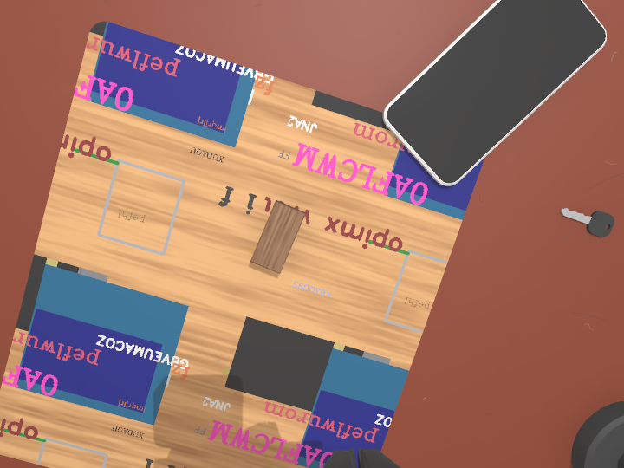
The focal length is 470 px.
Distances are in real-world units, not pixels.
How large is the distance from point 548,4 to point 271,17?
197 millimetres

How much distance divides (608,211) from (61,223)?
0.417 metres

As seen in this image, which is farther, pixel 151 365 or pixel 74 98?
pixel 151 365

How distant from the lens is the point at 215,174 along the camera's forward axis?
1.160 feet

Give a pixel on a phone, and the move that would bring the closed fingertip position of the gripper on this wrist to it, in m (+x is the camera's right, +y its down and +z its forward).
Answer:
(491, 81), offset (0.118, -0.174, 0.207)

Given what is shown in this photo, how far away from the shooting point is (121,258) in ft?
1.179

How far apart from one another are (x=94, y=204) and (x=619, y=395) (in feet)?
1.449

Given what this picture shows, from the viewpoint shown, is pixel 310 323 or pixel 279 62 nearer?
pixel 279 62

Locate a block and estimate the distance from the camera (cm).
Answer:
(277, 237), 34.4 cm

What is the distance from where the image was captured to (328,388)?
378mm

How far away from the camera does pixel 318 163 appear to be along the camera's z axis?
0.355 meters

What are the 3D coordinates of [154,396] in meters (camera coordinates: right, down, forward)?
(-0.124, 0.128, 0.374)

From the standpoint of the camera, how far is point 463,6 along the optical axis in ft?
1.130

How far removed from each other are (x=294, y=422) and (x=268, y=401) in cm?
2.7

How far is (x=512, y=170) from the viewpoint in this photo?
0.361 metres

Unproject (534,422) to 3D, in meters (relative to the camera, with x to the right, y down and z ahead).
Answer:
(0.182, 0.154, 0.388)

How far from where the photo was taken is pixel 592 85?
0.355m

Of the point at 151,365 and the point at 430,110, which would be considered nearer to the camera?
the point at 430,110

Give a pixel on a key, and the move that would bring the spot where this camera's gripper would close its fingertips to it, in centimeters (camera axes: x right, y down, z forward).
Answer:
(593, 221), offset (20.4, -7.3, 22.9)

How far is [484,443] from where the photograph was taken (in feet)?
1.276
